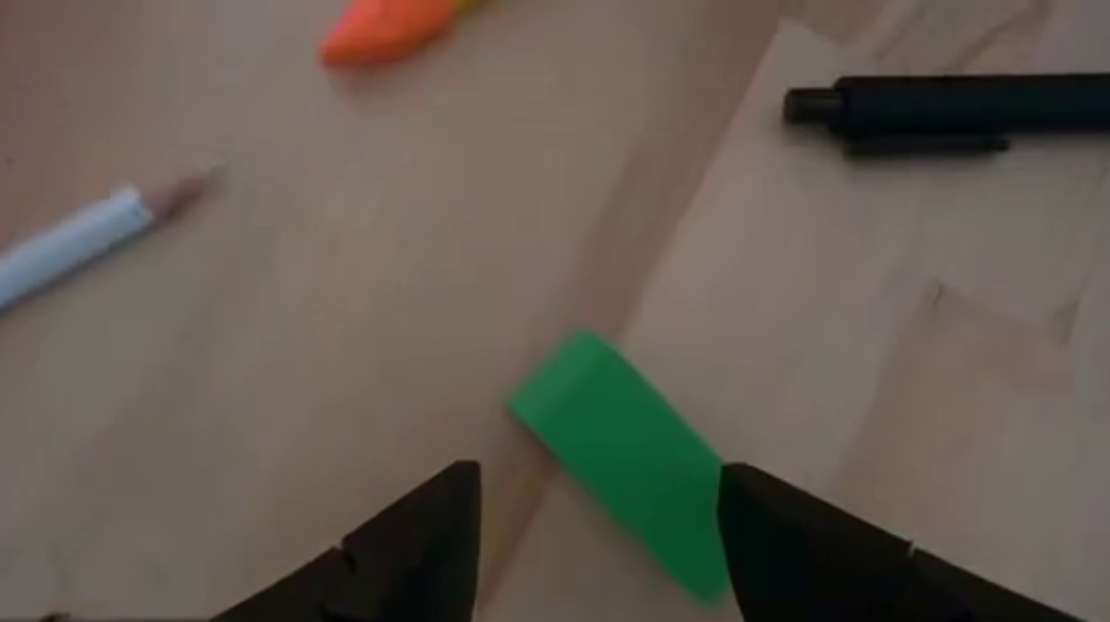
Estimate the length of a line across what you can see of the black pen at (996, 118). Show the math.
Real span ≈ 1.4 cm
Endpoints: (996, 76), (997, 150)
Span in the image = √((997 − 996)² + (150 − 76)²) = 74 px
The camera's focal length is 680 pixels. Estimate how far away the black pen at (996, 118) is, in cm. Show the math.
Depth = focal length × real span ÷ span in the image = 680 × 1.4 ÷ 74 = 12.9 cm
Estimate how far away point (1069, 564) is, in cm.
13.1
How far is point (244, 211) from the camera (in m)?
0.125
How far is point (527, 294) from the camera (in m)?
0.128
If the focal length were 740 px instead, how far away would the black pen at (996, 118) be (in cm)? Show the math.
Depth = focal length × real span ÷ span in the image = 740 × 1.4 ÷ 74 = 14.0 cm
